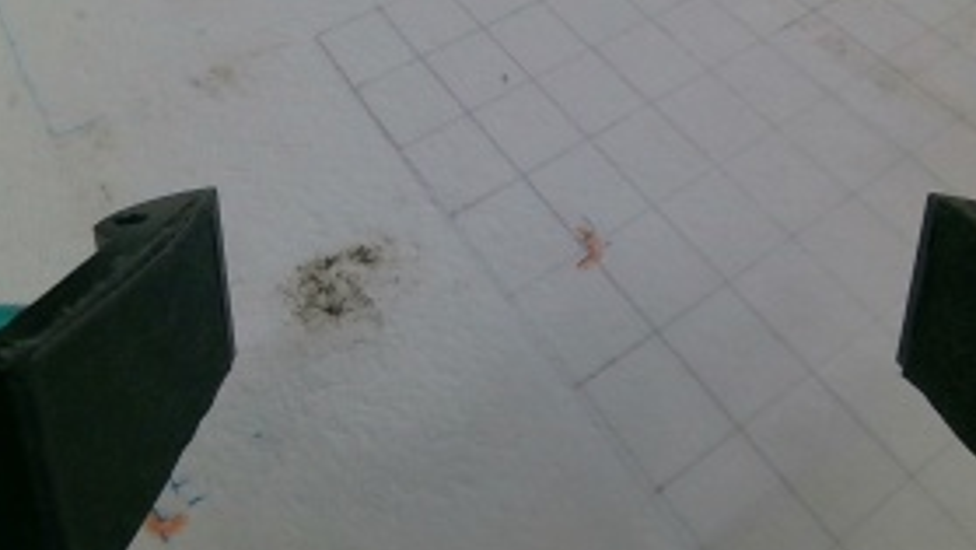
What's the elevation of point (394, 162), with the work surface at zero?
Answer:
0 mm
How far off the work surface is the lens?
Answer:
144 mm
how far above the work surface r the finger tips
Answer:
47 mm
